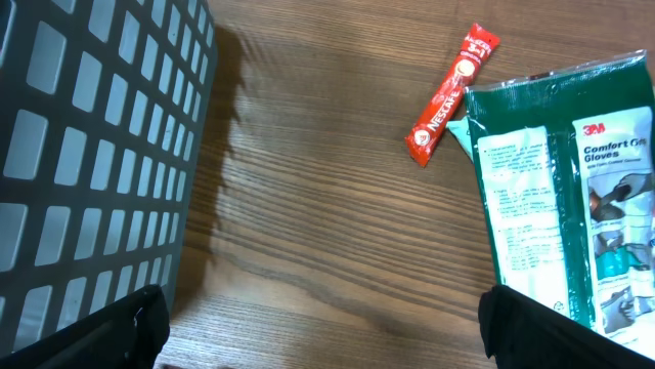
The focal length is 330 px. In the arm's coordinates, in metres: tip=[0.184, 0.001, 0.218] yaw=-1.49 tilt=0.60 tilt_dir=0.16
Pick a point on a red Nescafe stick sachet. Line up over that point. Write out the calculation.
Red Nescafe stick sachet: pixel (481, 41)
Where the gripper would land: (339, 252)
Gap right in the image ~ 0.144 m
Gap up in the image ~ 0.211 m
Image right, in the arm's axes = (cos(yaw), sin(yaw)) = (cos(-1.49), sin(-1.49)) = (0.081, -0.997)
Image up, in the arm's axes = (-sin(yaw), cos(yaw)) = (0.997, 0.081)
Move = gap right * image right + gap up * image up = 0.144 * (0.081, -0.997) + 0.211 * (0.997, 0.081) = (0.222, -0.126) m
Goal = tip + move = (0.184, 0.001) + (0.222, -0.126) = (0.406, -0.125) m
Length of the move = sqrt(0.222**2 + (-0.126)**2) = 0.255 m
Lined up before the move (within 0.02 m)? 0.255 >= 0.02, so no
